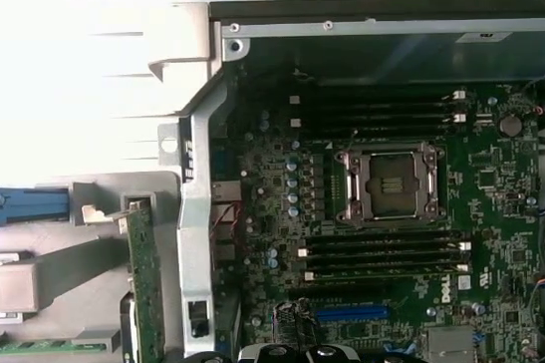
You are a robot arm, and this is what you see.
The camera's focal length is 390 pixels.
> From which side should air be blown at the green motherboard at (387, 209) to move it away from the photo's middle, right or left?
Left.
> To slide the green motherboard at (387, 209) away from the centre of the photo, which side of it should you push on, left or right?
Left.
